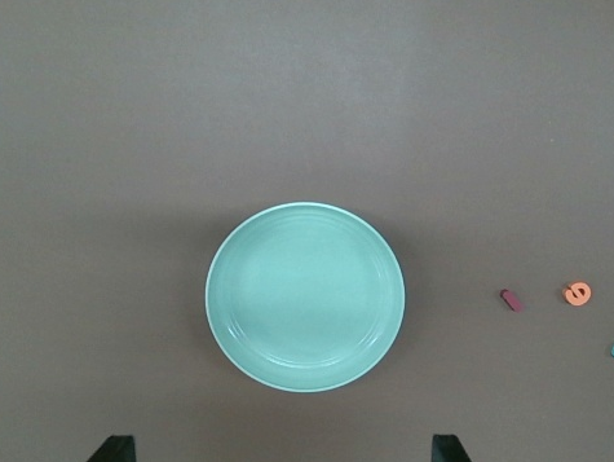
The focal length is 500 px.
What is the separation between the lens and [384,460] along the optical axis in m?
0.556

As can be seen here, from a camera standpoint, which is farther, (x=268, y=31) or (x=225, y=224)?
(x=225, y=224)

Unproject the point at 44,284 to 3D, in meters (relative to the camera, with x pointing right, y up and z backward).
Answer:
(-0.271, -0.055, -0.518)

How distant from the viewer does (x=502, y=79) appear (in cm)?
48.2

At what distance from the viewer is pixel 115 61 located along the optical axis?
479 mm

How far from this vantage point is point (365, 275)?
0.512m

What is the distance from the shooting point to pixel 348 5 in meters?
0.470

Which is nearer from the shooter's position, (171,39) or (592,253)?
(171,39)

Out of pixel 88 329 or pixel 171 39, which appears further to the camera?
pixel 88 329

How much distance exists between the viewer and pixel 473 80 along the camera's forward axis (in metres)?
0.482

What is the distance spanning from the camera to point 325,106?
1.596 ft

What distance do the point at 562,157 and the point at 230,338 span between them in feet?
1.246

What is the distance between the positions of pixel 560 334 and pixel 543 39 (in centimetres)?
30.1

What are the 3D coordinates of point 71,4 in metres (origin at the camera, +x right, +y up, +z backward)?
(-0.215, 0.206, -0.470)

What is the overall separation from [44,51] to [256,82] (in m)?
0.199

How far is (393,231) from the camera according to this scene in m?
0.508

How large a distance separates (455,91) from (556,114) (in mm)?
103

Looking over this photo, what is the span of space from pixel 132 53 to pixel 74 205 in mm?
158

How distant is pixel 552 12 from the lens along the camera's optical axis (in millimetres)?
471

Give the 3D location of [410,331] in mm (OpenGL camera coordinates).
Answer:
(110, -108, -528)

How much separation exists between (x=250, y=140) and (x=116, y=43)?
0.493ft
